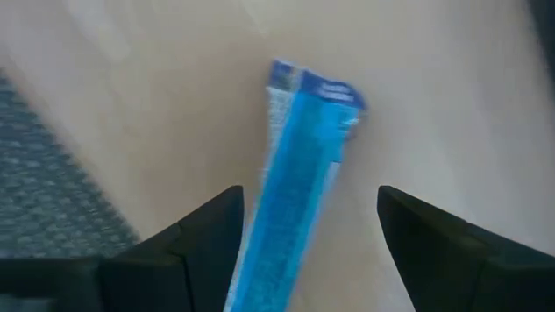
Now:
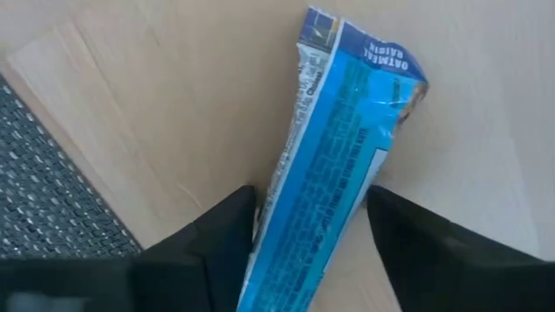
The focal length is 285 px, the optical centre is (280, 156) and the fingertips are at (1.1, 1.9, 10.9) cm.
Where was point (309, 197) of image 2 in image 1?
[284, 201]
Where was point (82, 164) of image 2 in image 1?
[91, 168]
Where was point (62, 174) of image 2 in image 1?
[74, 177]
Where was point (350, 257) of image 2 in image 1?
[322, 247]
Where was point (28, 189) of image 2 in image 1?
[46, 191]
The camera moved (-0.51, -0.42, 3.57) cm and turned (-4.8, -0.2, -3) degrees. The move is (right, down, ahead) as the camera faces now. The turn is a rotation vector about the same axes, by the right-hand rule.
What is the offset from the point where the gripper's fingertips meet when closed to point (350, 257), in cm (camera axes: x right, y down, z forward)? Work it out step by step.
In image 1: (322, 247)
Lens distortion: small
Without the rotation = (322, 247) rotated by (4.8, 0.2, 3) degrees = (318, 223)
Shift in y = 223 − 257 = -34 px
Pixels from centre = 223 − 156 = 67 px
Depth = (focal length × move down − pixels from centre × move ahead) / shift = (285 × (-0.42) − 67 × 3.57) / (-34) = (-119.7 − 239.19) / (-34) = -358.89 / (-34) = 10.6 cm
Right of the camera = (x − centre x) × depth / focal length = (350 − 280) × 10.6 / 285 = 2.6 cm
Down from the camera = (y − centre y) × depth / focal length = (257 − 156) × 10.6 / 285 = 3.8 cm
Offset = (right, down, depth) − fingertips = (2.6, 3.8, 10.6) − (1.1, 1.9, 10.9) = (1.5, 1.9, -0.3) cm
Between the fingers? maybe
